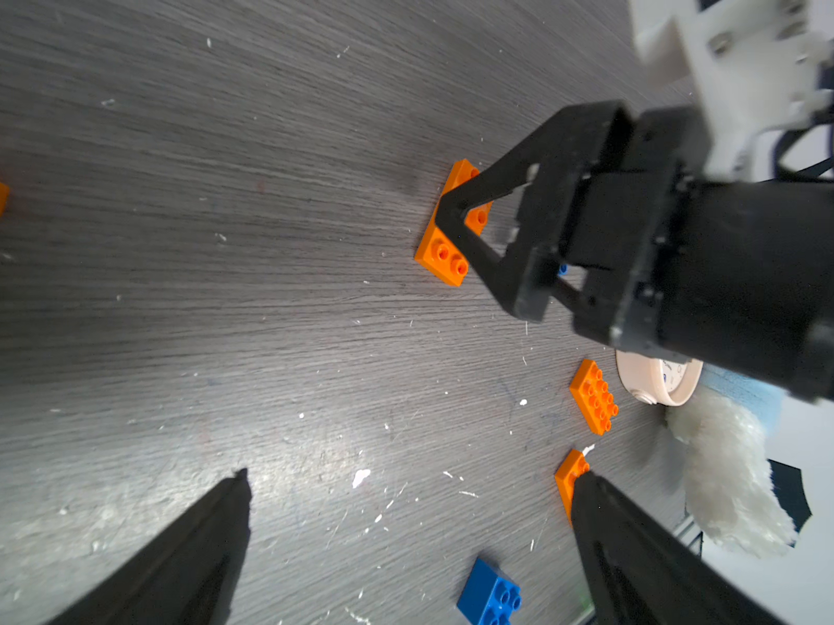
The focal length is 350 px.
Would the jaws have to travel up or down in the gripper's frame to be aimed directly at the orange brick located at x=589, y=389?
down
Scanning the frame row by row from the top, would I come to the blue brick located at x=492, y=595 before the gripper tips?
no
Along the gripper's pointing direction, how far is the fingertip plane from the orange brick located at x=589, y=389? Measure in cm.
16.9 cm
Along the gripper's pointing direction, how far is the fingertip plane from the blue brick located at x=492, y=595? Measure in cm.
6.0 cm
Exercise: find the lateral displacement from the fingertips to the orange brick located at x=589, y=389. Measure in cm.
15.7 cm to the right
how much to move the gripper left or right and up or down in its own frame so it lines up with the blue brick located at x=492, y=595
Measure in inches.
2.3 in to the right, 6.9 in down
